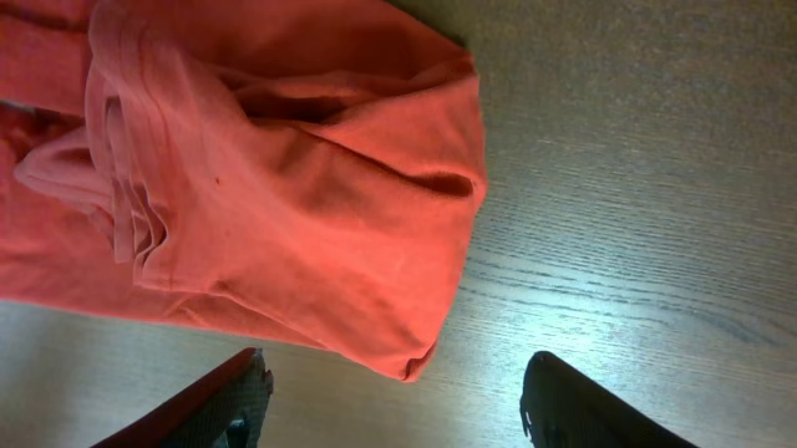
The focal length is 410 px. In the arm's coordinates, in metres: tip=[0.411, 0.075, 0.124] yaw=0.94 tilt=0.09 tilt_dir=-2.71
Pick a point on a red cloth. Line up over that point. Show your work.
Red cloth: at (253, 199)
Going straight down, the gripper lands at: (411, 228)
Gap right in the image ≈ -0.070 m
Gap up in the image ≈ 0.009 m
Image right, in the arm's axes = (cos(yaw), sin(yaw)) = (cos(0.94), sin(0.94)) = (0.590, 0.808)
Image up, in the arm's axes = (-sin(yaw), cos(yaw)) = (-0.808, 0.590)
Move = gap right × image right + gap up × image up = -0.070 × (0.590, 0.808) + 0.009 × (-0.808, 0.590) = (-0.049, -0.051) m
Target = tip + move = (0.411, 0.075) + (-0.049, -0.051) = (0.362, 0.024) m
Distance to move = √((-0.049)² + (-0.051)²) = 0.071 m
Lined up already (within 0.02 m)? 0.071 ≥ 0.02, so no
